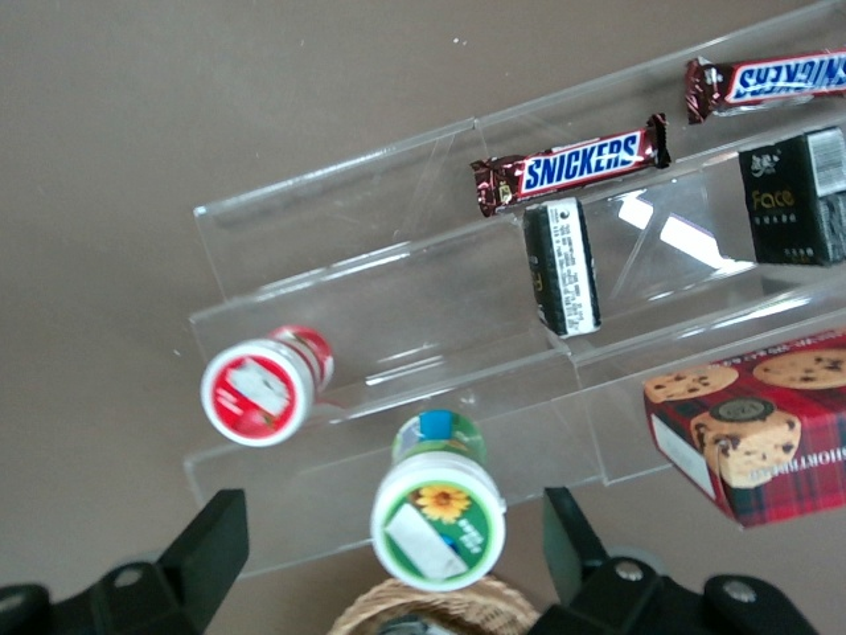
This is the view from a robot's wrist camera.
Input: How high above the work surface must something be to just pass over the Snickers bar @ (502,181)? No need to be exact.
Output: approx. 5 cm
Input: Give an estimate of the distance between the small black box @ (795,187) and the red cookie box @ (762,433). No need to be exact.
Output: approx. 16 cm
